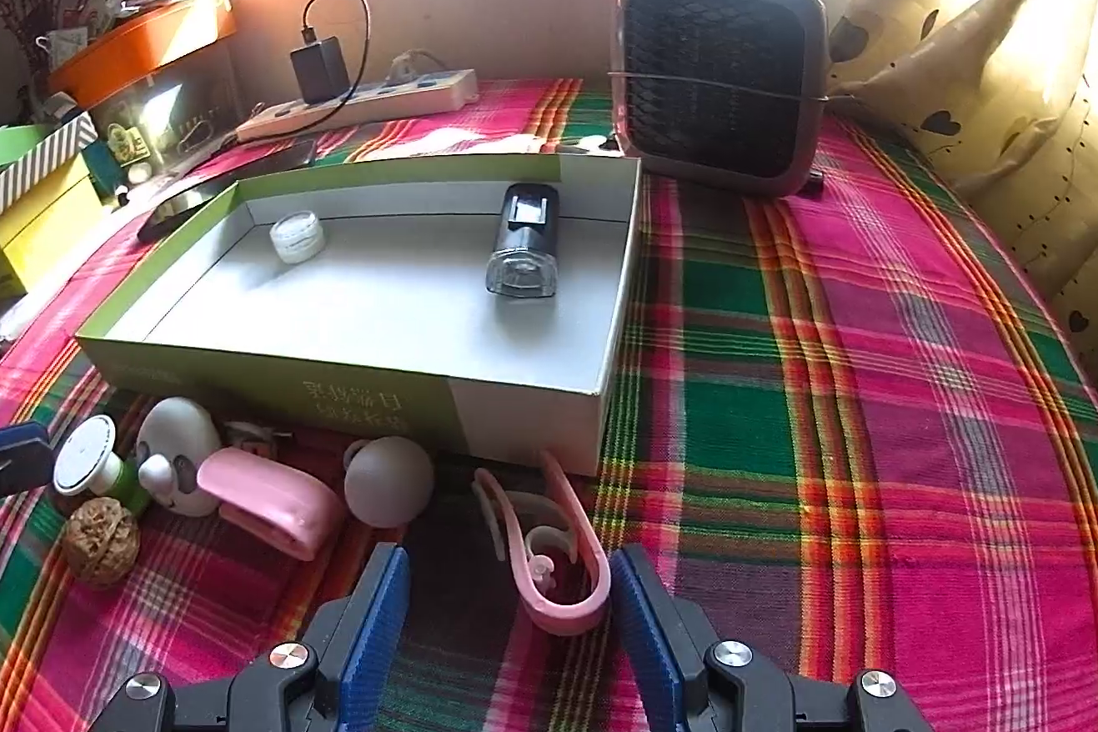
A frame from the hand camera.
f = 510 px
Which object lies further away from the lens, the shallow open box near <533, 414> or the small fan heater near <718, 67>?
small fan heater
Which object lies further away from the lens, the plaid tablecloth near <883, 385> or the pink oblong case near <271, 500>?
plaid tablecloth
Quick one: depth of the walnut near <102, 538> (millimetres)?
128
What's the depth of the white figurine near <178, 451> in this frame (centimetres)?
14.4
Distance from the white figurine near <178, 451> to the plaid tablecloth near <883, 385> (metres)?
0.250
